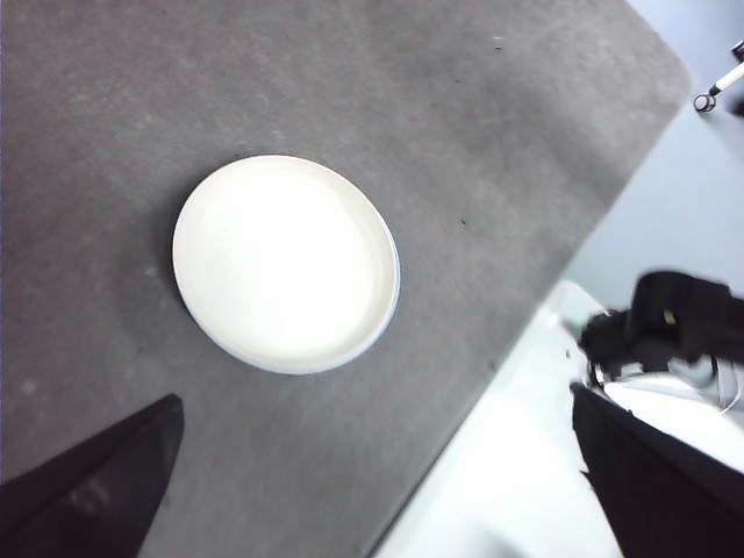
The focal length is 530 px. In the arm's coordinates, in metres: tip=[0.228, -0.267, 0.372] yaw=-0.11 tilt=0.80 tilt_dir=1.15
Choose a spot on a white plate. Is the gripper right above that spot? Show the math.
White plate: at (285, 255)
Spot straight below the gripper: (254, 473)
Error right in the picture: about 0.009 m
Error up in the picture: about 0.190 m
Picture right, in the arm's axes = (cos(yaw), sin(yaw)) = (cos(-0.11), sin(-0.11)) = (0.994, -0.110)
Picture up, in the arm's axes = (-sin(yaw), cos(yaw)) = (0.110, 0.994)
Move = error right * picture right + error up * picture up = 0.009 * (0.994, -0.110) + 0.190 * (0.110, 0.994) = (0.030, 0.188) m
Target = tip + move = (0.228, -0.267) + (0.030, 0.188) = (0.258, -0.079) m
Length of the move = sqrt(0.030^2 + 0.188^2) = 0.190 m
Lined up (within 0.02 m)? 0.190 >= 0.02, so no
